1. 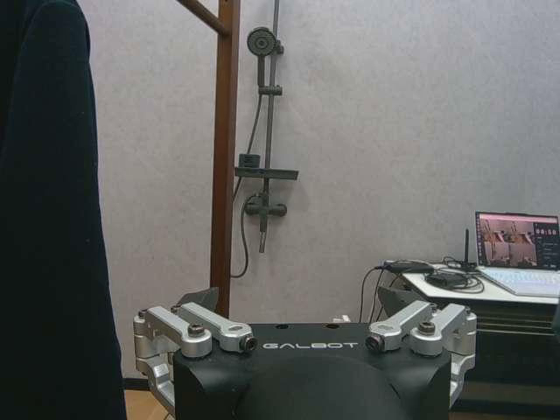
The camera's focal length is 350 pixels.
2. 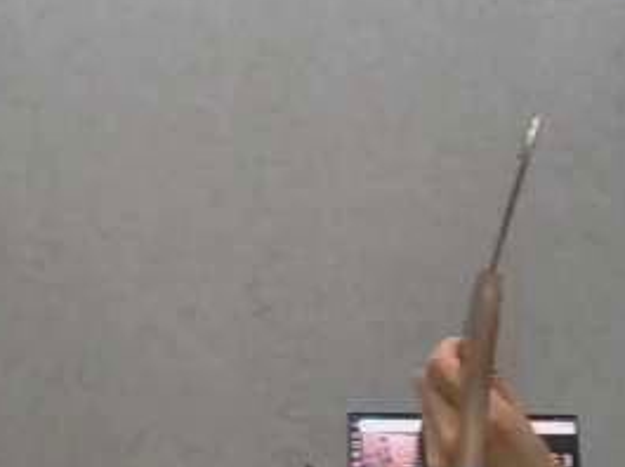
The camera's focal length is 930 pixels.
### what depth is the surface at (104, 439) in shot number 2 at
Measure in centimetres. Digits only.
149

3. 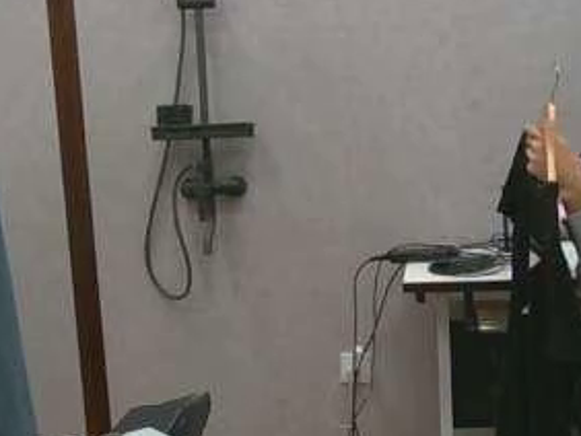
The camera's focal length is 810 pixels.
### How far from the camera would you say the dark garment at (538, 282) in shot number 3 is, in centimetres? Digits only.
132

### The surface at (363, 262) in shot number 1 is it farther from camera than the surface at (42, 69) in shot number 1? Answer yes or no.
yes

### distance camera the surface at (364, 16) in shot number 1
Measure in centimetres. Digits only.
156

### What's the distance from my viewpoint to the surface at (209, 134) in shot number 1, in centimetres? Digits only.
155

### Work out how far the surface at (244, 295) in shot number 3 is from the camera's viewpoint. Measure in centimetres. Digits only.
249

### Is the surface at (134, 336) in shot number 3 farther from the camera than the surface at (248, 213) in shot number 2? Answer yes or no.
yes

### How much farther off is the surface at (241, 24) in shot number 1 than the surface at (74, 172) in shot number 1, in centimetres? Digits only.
139

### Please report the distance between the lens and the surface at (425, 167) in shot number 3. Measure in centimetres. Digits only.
235

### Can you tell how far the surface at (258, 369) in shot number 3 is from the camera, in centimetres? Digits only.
250

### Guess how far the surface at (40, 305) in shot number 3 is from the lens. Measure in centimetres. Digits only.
261

